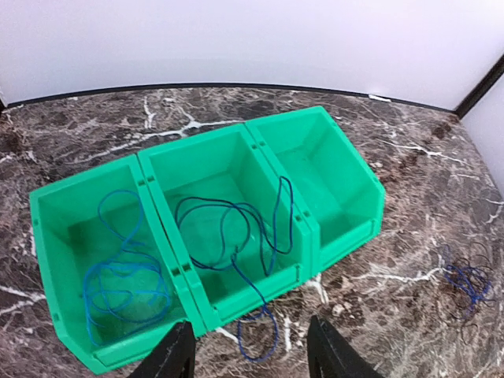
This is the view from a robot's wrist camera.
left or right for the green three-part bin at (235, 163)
left

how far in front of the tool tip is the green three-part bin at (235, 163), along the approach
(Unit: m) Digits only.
0.247

